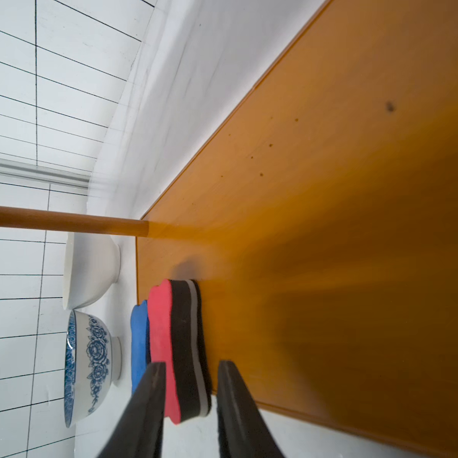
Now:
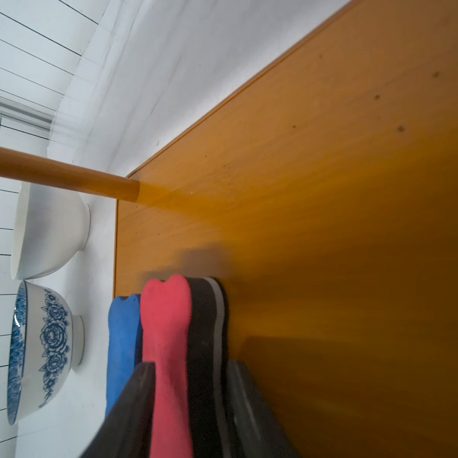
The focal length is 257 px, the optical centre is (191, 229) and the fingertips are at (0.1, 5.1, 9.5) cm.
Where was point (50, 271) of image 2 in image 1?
[92, 300]
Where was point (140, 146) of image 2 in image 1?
[148, 195]
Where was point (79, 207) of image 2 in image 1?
[111, 247]
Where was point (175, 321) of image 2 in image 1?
[165, 309]
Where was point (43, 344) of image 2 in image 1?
[89, 357]
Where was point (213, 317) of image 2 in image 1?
[189, 303]
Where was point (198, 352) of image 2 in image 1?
[178, 326]
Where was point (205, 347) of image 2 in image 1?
[184, 323]
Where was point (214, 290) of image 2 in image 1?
[189, 286]
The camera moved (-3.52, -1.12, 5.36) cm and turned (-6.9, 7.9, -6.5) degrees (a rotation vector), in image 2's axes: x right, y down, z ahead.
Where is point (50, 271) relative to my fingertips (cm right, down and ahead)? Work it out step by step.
Same point in image 1: (92, 300)
Lens distortion: small, but non-square pixels can throw off triangulation
Estimated depth ≈ 27.5 cm
Right of the camera ≈ -15.0 cm
Down from the camera ≈ 4.2 cm
From the fingertips = (right, down, depth) - fingertips = (-15.0, 4.2, 27.5) - (0.1, 5.1, 9.5) = (-15.1, -0.9, 18.0) cm
Between the fingers? no
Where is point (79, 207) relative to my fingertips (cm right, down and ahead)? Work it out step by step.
Same point in image 1: (111, 247)
Lens distortion: small
With the camera's turn undone = (111, 247) rotated by (6.9, -7.9, 6.5) degrees = (70, 204)
Disparity in x = 70 - 79 = -9 px, too small to triangulate
Estimated depth ≈ 28.3 cm
Right of the camera = (x - centre x) · depth / focal length = (79 - 191) · 28.3 / 257 = -12.3 cm
Down from the camera = (y - centre y) · depth / focal length = (207 - 229) · 28.3 / 257 = -2.4 cm
From the fingertips = (right, down, depth) - fingertips = (-12.3, -2.4, 28.3) - (0.1, 5.1, 9.5) = (-12.4, -7.5, 18.8) cm
Between the fingers? no
